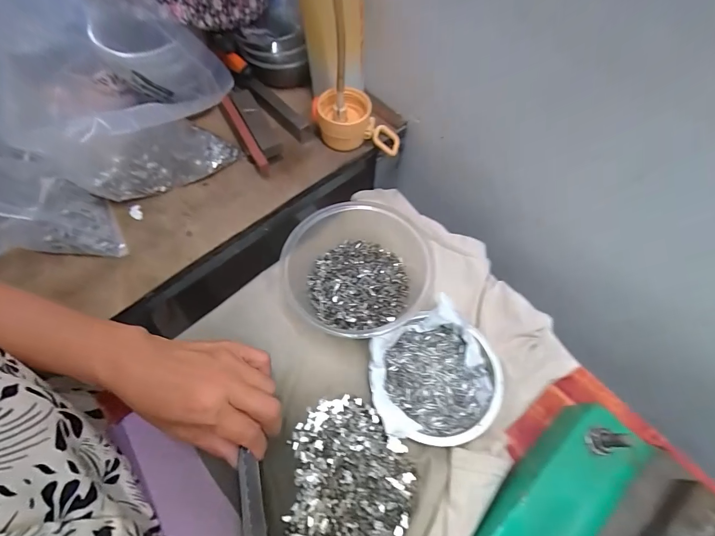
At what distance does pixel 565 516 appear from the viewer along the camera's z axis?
257 millimetres

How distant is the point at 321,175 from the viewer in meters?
0.424

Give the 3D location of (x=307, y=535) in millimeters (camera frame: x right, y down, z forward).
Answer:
(-41, 223, 287)

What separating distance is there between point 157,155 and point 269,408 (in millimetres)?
339

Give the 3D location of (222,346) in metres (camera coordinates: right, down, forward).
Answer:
(-0.110, 0.064, 0.282)

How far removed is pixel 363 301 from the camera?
35.8 cm

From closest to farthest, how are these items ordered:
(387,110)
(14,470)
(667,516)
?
(14,470), (667,516), (387,110)

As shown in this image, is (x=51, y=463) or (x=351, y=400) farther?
(x=351, y=400)

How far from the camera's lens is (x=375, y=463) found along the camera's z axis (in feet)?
0.997

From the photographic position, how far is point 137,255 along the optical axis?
1.216 feet

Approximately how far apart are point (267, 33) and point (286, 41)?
3.1 cm

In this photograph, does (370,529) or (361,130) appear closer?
(370,529)

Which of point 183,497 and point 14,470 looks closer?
point 14,470

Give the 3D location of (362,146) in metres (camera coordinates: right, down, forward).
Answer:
(0.007, -0.156, 0.443)

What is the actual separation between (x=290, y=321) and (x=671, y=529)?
0.338 metres

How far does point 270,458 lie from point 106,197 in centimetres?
33.4

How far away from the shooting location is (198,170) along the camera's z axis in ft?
1.368

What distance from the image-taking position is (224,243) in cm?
38.6

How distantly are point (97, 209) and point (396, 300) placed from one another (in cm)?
35.2

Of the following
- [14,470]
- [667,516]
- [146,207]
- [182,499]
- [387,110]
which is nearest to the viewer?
[14,470]

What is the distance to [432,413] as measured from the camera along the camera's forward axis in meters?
0.331

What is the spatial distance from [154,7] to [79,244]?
10.13 inches

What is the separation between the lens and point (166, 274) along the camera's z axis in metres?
0.370
